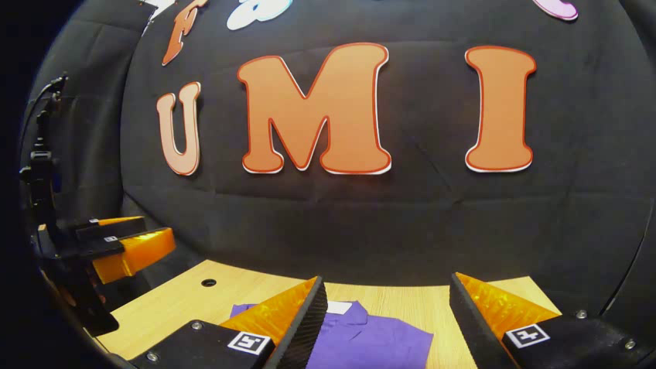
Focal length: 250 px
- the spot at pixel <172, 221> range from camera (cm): 76.6
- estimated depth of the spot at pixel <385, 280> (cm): 61.4
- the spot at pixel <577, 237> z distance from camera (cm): 39.4
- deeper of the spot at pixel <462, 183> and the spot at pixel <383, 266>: spot at pixel <383, 266>
